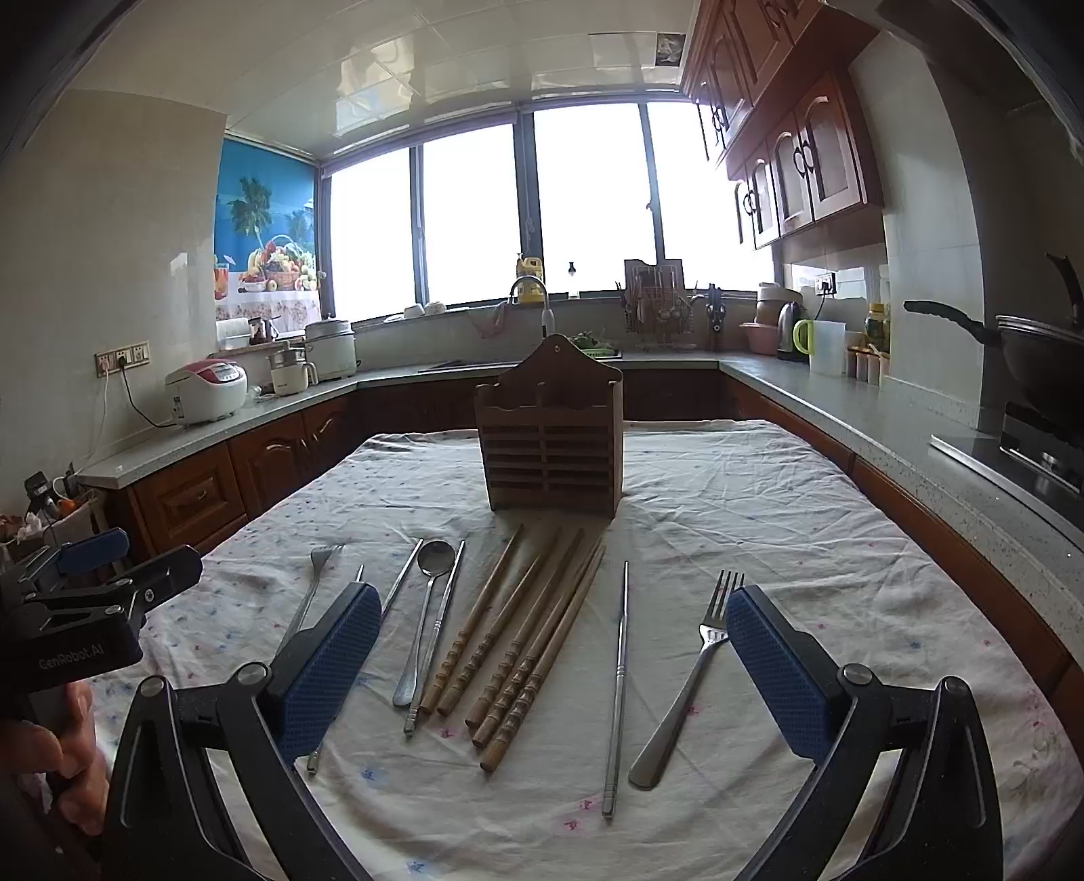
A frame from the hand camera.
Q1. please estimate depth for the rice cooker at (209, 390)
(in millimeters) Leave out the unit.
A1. 1019

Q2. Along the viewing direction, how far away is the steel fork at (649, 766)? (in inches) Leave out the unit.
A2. 6.5

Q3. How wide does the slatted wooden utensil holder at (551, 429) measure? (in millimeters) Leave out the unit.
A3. 152

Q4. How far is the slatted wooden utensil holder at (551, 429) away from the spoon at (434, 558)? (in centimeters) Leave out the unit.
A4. 17.0

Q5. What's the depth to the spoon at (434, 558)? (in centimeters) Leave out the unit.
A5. 36.0

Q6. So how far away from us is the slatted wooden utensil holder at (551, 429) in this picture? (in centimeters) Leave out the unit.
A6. 42.1

